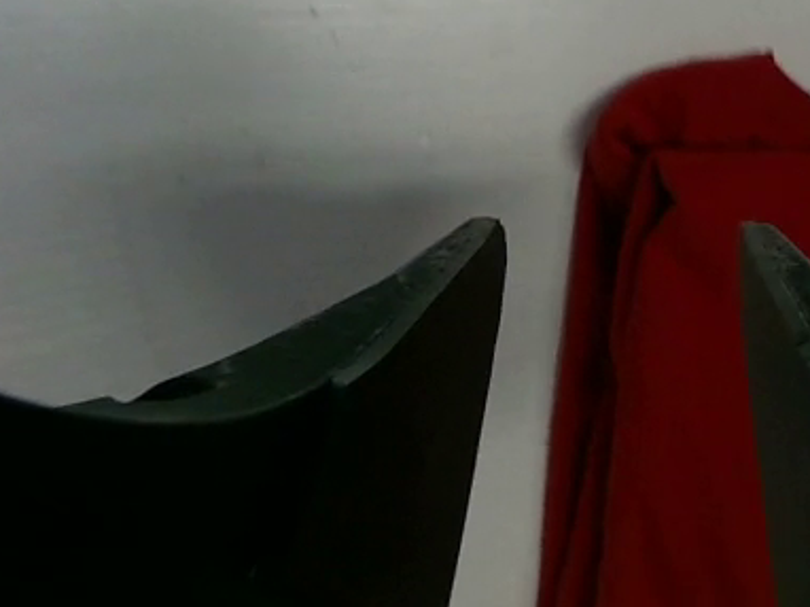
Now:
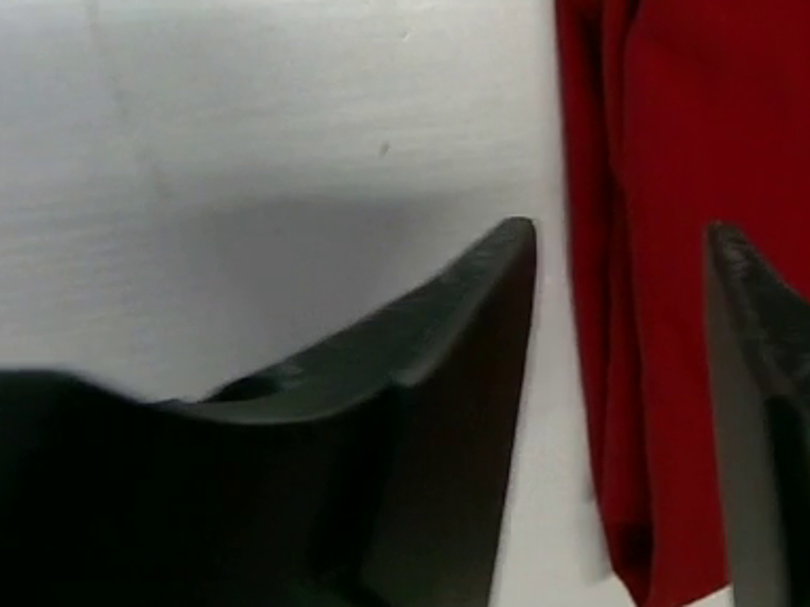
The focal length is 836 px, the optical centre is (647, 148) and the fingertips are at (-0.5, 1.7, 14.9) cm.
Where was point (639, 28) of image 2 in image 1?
[660, 235]
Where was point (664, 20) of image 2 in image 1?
[686, 229]
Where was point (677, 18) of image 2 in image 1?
[699, 229]
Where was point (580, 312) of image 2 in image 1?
[552, 475]
